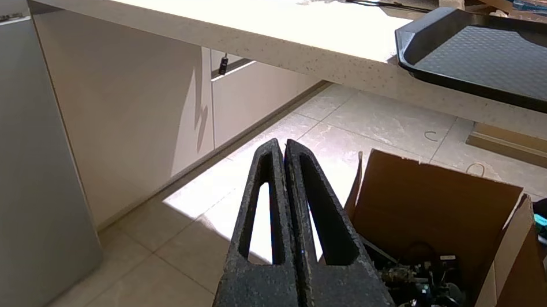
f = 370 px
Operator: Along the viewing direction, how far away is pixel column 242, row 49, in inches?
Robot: It's about 21.3 in away.
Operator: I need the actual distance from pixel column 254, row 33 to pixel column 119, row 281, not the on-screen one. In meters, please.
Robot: It's about 0.951 m.
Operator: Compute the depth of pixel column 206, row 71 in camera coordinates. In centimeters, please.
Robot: Looks like 138.9 cm.
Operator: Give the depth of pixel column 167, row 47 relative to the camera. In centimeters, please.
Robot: It's roughly 119.2 cm from the lens.
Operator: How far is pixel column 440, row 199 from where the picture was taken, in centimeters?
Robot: 108.7 cm from the camera.
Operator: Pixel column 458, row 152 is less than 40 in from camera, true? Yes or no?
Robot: No
